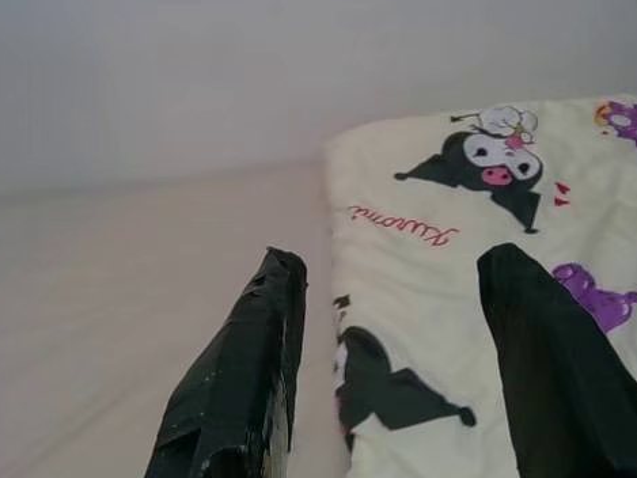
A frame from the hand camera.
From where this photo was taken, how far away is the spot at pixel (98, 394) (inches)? ~25.6 in
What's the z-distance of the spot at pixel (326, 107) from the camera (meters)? ~0.945 m
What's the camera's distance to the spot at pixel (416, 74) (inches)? ~36.2 in
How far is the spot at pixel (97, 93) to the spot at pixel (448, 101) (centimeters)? ~58.9 cm
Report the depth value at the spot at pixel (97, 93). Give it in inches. ~35.9 in
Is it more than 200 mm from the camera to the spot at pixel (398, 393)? Yes
